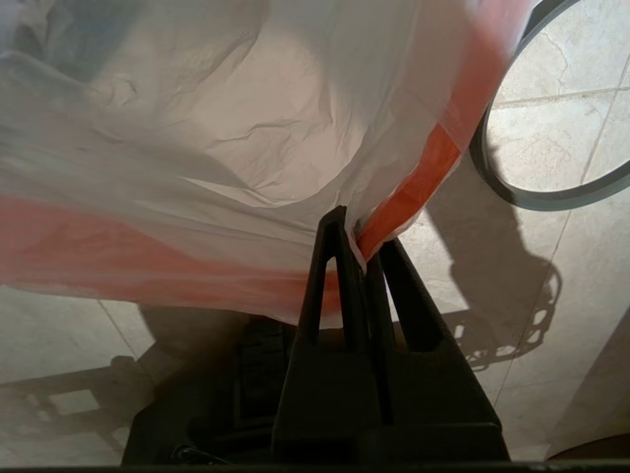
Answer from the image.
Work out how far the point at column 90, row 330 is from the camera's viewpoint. 0.577 metres
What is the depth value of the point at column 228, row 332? 0.608 metres
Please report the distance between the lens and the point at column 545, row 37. 0.378 metres
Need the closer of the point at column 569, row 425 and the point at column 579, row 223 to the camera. The point at column 579, row 223
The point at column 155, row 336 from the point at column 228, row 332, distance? 0.101 metres
